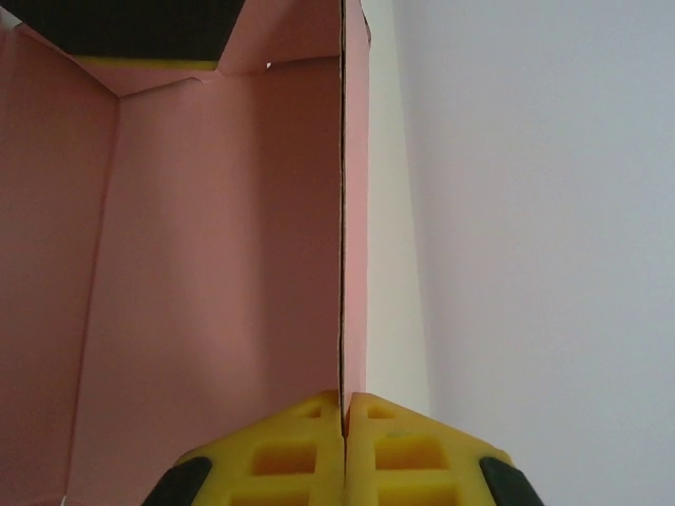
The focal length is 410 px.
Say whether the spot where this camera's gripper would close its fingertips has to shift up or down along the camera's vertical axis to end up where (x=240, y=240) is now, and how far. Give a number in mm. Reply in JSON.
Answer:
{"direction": "up", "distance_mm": 40}

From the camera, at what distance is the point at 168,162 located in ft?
0.505

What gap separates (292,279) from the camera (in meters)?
0.139

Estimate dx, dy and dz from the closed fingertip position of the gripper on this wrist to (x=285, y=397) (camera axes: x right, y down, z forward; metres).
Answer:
(-0.018, 0.011, 0.039)

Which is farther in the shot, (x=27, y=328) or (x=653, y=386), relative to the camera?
(x=653, y=386)

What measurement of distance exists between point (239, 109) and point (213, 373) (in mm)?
95

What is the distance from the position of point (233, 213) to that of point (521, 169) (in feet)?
1.570

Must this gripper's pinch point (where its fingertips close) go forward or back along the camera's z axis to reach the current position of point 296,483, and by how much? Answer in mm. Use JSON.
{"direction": "back", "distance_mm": 35}

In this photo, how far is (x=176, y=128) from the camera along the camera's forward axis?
155mm

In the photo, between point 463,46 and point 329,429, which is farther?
point 463,46

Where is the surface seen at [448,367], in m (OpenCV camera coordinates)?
(0.164, 0.172, 0.616)

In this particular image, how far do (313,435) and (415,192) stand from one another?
0.555m

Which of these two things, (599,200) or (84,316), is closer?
(84,316)

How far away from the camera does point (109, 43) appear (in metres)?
0.103

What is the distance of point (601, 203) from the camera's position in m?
0.492

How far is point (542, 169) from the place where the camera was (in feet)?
1.697

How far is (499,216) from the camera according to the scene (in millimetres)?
550

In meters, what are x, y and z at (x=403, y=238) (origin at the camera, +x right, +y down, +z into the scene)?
(0.078, -0.017, 0.505)

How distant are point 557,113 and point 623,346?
298 millimetres

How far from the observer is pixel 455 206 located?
1.892 ft

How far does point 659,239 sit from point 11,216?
1.913ft

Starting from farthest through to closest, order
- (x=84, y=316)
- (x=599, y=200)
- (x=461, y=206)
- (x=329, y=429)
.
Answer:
1. (x=461, y=206)
2. (x=599, y=200)
3. (x=84, y=316)
4. (x=329, y=429)

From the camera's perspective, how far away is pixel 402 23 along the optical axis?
57.0 cm

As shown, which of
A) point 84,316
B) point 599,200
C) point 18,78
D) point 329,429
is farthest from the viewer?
point 599,200

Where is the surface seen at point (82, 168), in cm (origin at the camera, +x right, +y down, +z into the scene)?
(-9.1, -3.0, 14.5)

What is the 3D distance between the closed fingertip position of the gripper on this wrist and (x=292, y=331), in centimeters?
4.6

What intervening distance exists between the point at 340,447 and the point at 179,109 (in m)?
0.138
